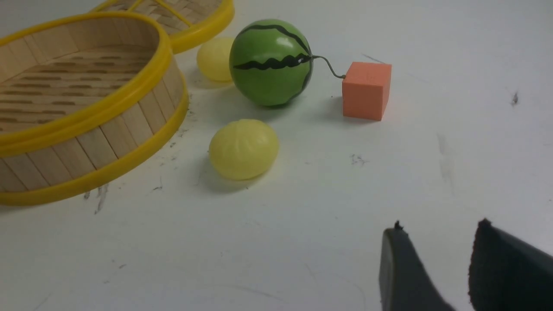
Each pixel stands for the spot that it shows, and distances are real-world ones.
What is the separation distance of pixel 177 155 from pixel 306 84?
134 millimetres

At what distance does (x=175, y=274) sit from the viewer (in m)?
0.265

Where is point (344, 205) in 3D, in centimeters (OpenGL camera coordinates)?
(4.4, -3.1, -28.4)

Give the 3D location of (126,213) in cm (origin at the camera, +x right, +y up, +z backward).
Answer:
(-12.5, -4.0, -31.0)

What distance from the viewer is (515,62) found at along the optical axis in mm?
368

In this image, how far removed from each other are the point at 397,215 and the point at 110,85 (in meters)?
0.303

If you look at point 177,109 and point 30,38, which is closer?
point 177,109

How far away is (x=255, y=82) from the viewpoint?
1.125 ft

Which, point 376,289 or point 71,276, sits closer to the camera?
point 376,289

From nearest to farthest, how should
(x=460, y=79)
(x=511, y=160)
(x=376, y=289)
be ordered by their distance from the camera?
(x=376, y=289)
(x=511, y=160)
(x=460, y=79)

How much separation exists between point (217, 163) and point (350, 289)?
0.136 meters

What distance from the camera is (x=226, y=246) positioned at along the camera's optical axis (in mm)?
274

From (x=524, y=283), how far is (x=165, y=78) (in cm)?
32.6

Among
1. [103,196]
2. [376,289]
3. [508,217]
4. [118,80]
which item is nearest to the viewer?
[376,289]

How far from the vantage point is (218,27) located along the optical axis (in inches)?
20.12

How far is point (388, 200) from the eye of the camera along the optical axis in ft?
0.923

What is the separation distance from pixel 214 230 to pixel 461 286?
165 mm

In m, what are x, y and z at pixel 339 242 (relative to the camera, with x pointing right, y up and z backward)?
(0.037, -0.054, -0.263)

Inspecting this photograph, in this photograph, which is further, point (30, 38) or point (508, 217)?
point (30, 38)

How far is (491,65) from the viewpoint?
14.64 inches

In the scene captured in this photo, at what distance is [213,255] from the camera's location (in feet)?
0.890

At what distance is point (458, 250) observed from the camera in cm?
24.7

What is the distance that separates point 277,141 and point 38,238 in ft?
0.660
